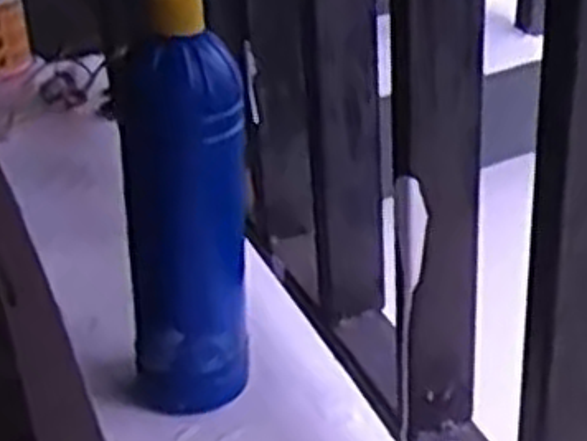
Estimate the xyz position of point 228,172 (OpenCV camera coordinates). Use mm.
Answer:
(-38, -28, 641)

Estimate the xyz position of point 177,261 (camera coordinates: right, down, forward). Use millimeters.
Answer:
(-71, 26, 661)

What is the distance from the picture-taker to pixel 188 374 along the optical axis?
681mm

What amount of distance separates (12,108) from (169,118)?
24.46 inches

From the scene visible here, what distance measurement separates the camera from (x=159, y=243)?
0.665m

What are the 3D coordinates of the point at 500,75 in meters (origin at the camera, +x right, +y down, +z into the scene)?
(0.093, -0.065, 0.477)

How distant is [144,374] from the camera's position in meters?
0.700

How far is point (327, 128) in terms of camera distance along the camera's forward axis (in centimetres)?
59.2

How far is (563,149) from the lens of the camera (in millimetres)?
348

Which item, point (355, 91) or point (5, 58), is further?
point (5, 58)

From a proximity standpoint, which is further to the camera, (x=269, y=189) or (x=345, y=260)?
(x=269, y=189)

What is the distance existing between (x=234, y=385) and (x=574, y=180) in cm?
39.6

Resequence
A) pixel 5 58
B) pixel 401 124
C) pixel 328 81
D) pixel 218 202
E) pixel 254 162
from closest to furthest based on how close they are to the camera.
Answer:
1. pixel 401 124
2. pixel 328 81
3. pixel 218 202
4. pixel 254 162
5. pixel 5 58

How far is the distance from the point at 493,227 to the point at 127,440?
0.294 meters

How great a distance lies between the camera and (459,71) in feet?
1.507

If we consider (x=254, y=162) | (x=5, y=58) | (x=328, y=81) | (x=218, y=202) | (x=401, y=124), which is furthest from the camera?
(x=5, y=58)

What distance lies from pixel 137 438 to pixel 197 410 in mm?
45

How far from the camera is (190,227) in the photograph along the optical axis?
2.143 ft

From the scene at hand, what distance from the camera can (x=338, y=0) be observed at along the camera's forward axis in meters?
0.564

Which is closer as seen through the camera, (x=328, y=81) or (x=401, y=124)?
(x=401, y=124)

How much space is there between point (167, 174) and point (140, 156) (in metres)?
0.019

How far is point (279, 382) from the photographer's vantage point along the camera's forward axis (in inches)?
28.99

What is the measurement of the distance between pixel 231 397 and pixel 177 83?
0.727 feet
